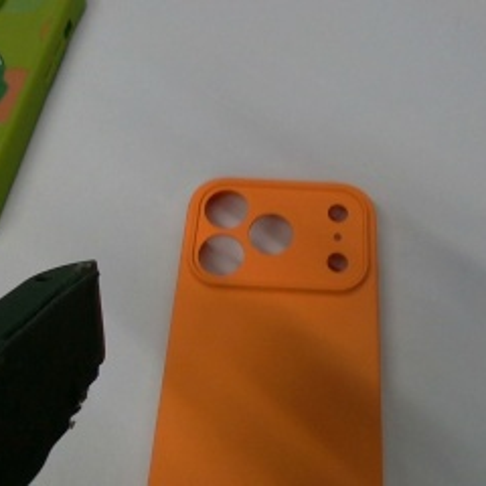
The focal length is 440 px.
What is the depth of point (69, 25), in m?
0.220
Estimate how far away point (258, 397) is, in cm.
14.8
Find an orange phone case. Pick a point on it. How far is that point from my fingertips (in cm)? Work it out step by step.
Where the fingertips would meet: at (306, 268), depth ≈ 11.2 cm
Orange phone case: at (270, 408), depth ≈ 14.7 cm
Ahead = object depth - fingertip depth = 14.7 - 11.2 = 3.5 cm
Right of the fingertips ≈ -0.9 cm
Down from the fingertips ≈ 4.9 cm
Distance = sqrt(ahead^2 + right^2 + down^2) = sqrt(3.5^2 + (-0.9)^2 + 4.9^2) = 6.1 cm
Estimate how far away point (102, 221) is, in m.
0.185
